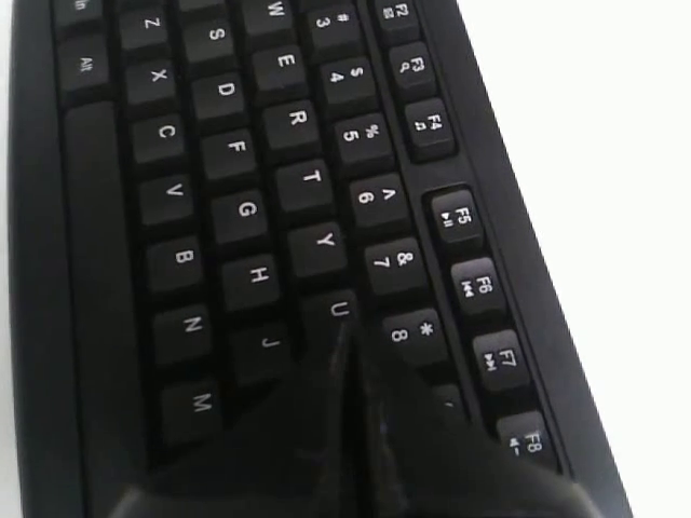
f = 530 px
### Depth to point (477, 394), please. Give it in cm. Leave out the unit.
13

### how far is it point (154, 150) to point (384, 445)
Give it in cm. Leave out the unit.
12

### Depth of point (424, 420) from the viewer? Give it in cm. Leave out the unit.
7

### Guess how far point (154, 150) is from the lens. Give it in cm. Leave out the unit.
15

